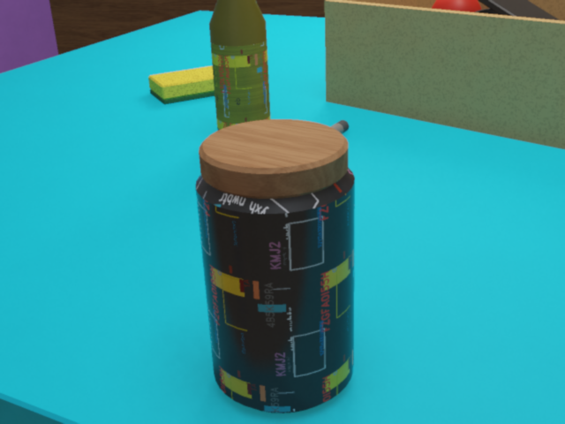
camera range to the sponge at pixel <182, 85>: 0.894 metres
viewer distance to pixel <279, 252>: 0.331 metres
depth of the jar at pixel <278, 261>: 0.333 metres
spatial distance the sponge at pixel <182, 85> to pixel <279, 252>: 0.603 metres
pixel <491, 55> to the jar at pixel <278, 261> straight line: 0.476 metres
